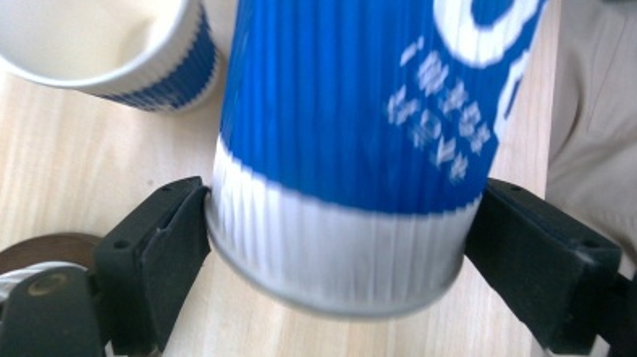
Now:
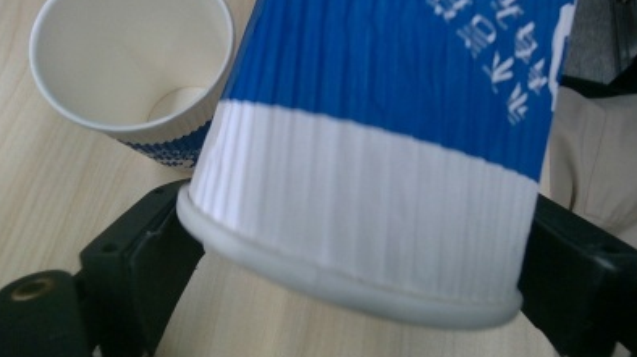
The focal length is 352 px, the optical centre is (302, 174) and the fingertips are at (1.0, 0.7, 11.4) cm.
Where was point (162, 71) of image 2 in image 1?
[124, 4]
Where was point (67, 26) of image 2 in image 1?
out of view
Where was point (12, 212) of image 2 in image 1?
out of view
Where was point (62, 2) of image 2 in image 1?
out of view
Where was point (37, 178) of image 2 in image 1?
[15, 130]
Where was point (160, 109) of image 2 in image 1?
[131, 47]
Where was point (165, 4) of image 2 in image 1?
out of view
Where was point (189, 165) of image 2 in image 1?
[171, 110]
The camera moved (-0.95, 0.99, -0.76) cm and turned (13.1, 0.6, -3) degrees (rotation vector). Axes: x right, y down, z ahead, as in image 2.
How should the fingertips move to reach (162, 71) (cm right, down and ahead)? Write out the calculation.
Match in image 1: (124, 4)
Lens distortion: small
Without the rotation = (124, 4) rotated by (-13.1, -0.6, 3) degrees = (140, 86)
Shift in x = 140 - 162 = -22 px
Pixels from centre = 140 - 302 = -162 px
Depth = (focal length · move right - pixels from centre · move ahead) / shift = (352 · (-0.95) - (-162) · (-0.76)) / (-22) = (-334.4 - 123.12) / (-22) = -457.52 / (-22) = 20.8 cm
Right of the camera = (x - centre x) · depth / focal length = (162 - 302) · 20.8 / 352 = -8.3 cm
Down from the camera = (y - centre y) · depth / focal length = (71 - 174) · 20.8 / 352 = -6.1 cm
Offset = (right, down, depth) - fingertips = (-8.3, -6.1, 20.8) - (1.0, 0.7, 11.4) = (-9.3, -6.8, 9.4) cm
Between the fingers? no
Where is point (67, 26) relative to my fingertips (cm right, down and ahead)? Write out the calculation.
Match in image 1: out of view, so can't triangulate
Depth by eye ≈ 14.9 cm
Right of the camera ≈ -10.1 cm
Down from the camera ≈ -6.4 cm
Offset = (right, down, depth) - fingertips = (-10.1, -6.4, 14.9) - (1.0, 0.7, 11.4) = (-11.1, -7.1, 3.5) cm
Between the fingers? no
